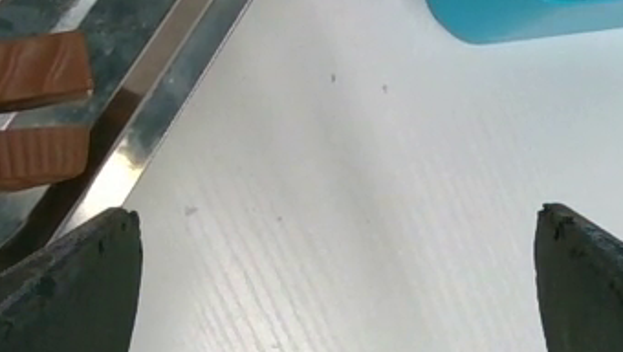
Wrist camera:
In the actual world, the spot at pixel (415, 165) is how far from the spot at pixel (306, 340)? Answer: 7.4 cm
how far between the spot at pixel (585, 160) and the spot at pixel (334, 41) Answer: 11.8 cm
Give me the depth of the spot at pixel (415, 165). Answer: 29.2 cm
